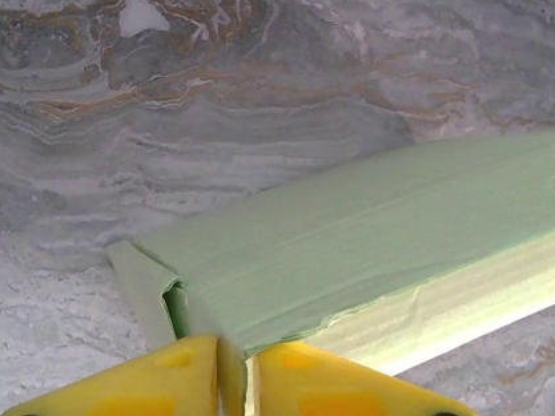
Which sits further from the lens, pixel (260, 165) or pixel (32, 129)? Of pixel (32, 129) and pixel (260, 165), the one sitting further away is pixel (260, 165).
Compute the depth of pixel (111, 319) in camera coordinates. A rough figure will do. Measured from the camera, pixel (111, 319) is 21 centimetres away.
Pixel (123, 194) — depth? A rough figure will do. The z-distance from the camera to pixel (123, 194) is 22 centimetres.
